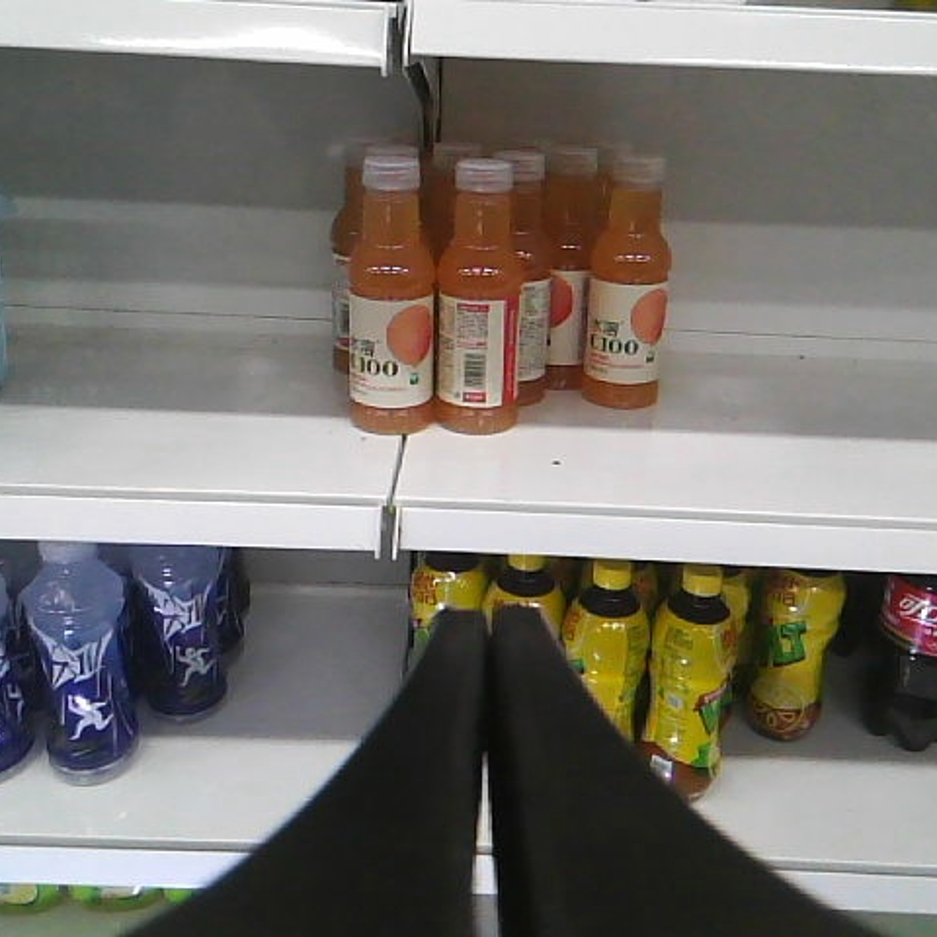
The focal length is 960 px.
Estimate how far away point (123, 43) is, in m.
0.501
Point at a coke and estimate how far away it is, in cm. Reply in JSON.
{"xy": [924, 639], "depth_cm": 81.7}
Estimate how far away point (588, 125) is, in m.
0.863
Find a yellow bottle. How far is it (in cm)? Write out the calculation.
Position in the image: (524, 584)
Endpoints: (492, 583), (564, 601)
Apparent size = √((564 − 492)² + (601 − 583)²) = 74 px
True size ≈ 5.9 cm
Distance from the camera = focal length × true size ÷ apparent size = 960 × 5.9 ÷ 74 = 76.5 cm
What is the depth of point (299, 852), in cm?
6.8
